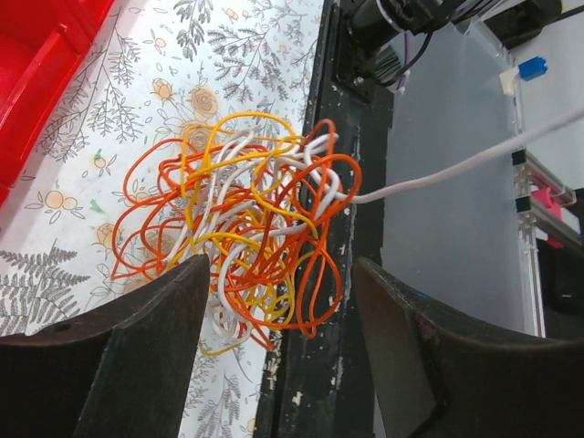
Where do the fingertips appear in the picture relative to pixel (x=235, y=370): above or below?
In the picture, the fingertips are above pixel (x=235, y=370).

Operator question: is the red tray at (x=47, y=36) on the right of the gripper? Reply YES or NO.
NO.

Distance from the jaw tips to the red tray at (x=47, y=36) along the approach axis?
0.172 m along the approach axis.

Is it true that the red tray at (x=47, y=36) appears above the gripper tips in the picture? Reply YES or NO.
YES.

